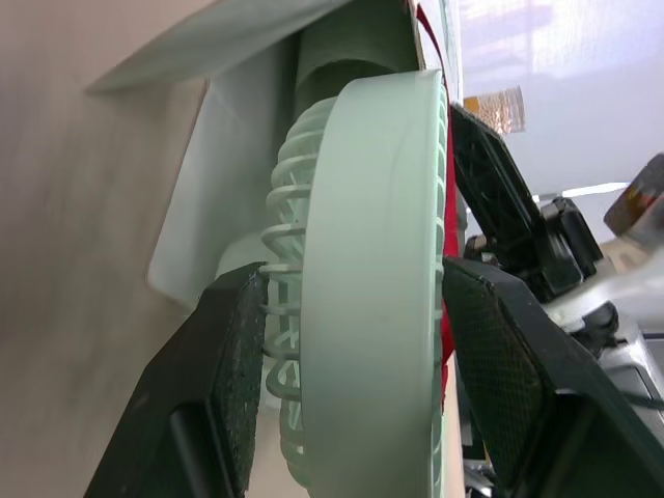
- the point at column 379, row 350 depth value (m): 0.074
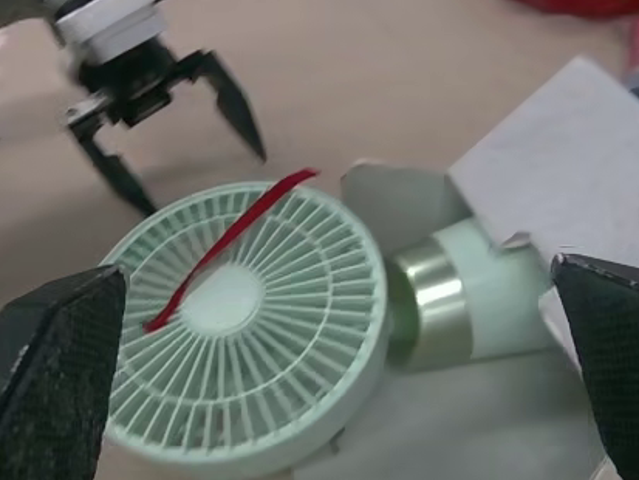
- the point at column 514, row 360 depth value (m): 0.316
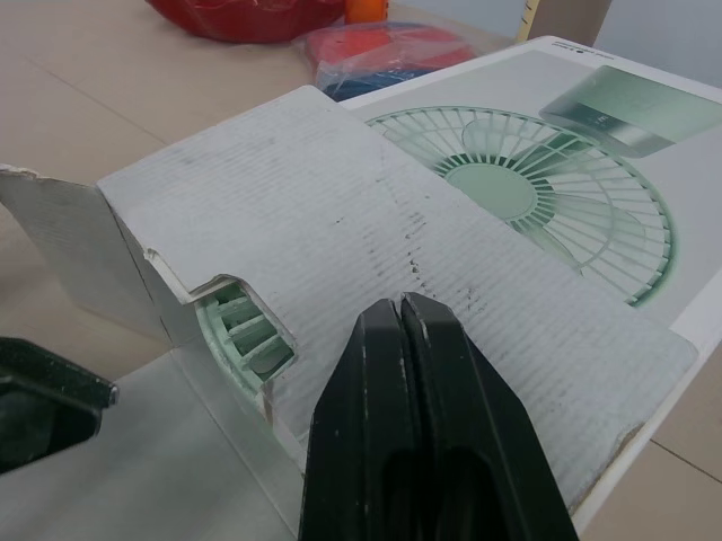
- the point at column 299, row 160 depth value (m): 0.146
